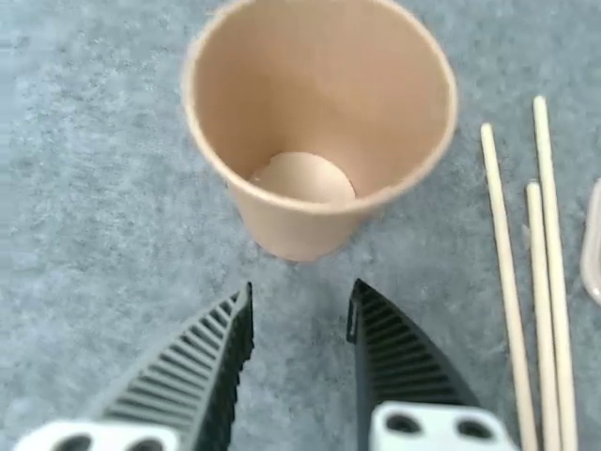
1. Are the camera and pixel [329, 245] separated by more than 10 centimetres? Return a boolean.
true
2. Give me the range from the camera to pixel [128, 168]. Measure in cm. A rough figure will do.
about 20 centimetres
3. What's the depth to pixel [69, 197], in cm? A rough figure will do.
about 19 centimetres
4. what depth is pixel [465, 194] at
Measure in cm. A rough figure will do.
about 21 centimetres
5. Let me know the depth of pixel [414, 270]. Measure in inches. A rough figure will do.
about 8 inches
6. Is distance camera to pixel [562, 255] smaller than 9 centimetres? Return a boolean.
false
